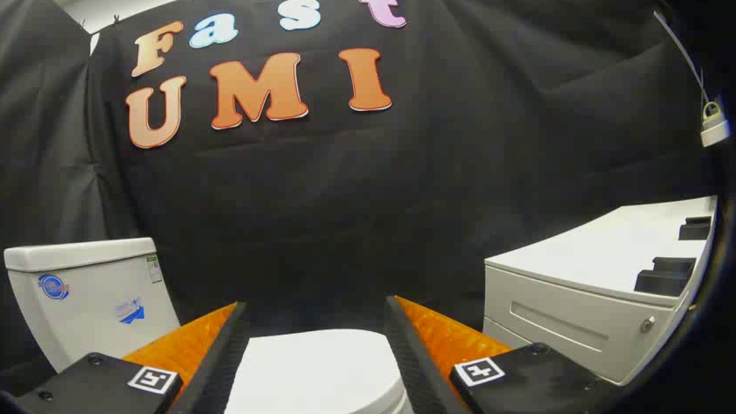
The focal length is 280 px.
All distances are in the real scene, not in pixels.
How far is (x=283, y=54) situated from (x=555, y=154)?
142.1 cm

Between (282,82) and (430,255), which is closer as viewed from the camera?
(282,82)

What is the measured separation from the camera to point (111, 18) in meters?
0.752

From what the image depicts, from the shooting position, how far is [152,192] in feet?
3.323

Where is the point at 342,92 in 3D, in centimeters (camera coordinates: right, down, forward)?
(-9.5, -54.7, 110.1)

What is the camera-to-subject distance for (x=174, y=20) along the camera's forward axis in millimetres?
891

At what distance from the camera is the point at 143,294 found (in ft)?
1.532

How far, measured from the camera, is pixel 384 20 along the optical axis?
108.3cm

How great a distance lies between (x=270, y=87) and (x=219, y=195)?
1.892 feet

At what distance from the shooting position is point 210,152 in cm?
103.9

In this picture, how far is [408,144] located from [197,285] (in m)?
1.207

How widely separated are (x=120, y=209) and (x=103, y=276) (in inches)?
36.65

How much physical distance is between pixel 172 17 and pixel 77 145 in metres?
0.937

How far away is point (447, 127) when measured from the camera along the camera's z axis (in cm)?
117.6

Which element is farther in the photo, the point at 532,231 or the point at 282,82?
the point at 532,231

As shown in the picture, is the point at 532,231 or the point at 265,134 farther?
the point at 532,231

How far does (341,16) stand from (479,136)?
92.1 centimetres

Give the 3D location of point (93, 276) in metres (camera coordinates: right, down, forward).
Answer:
(-0.486, 0.169, 0.318)

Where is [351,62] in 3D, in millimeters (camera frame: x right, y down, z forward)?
(-46, -716, 1090)

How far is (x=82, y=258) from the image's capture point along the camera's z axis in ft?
0.965

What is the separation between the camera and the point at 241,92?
3.366ft
